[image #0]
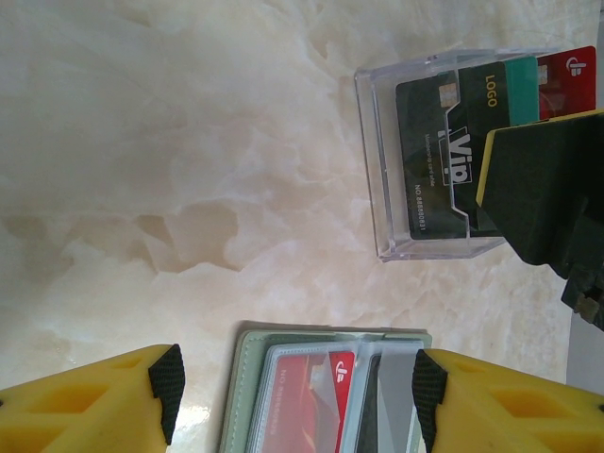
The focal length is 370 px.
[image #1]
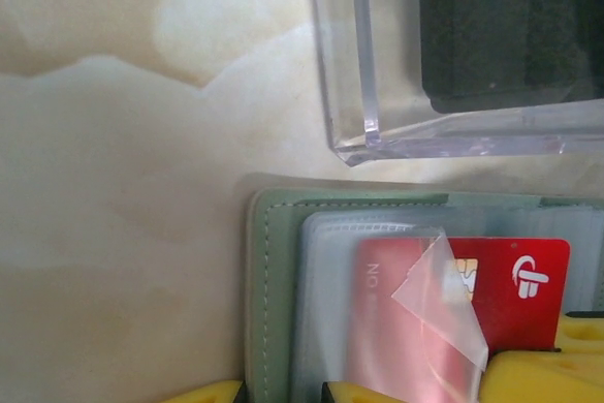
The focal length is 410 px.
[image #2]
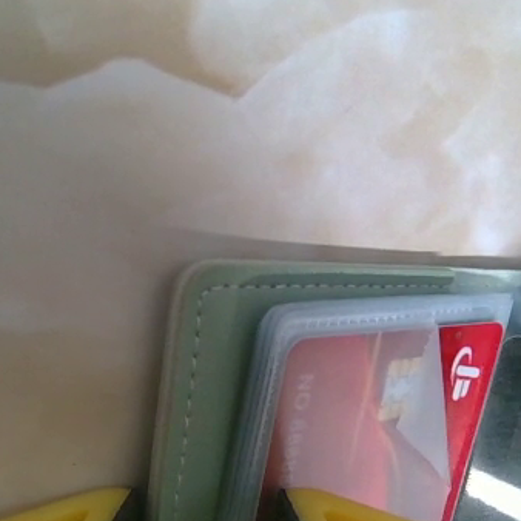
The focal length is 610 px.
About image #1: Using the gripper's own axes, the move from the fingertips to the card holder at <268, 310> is 0.4cm to the left, 2.3cm up and 0.3cm forward.
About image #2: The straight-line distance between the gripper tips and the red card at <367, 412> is 3.2cm.
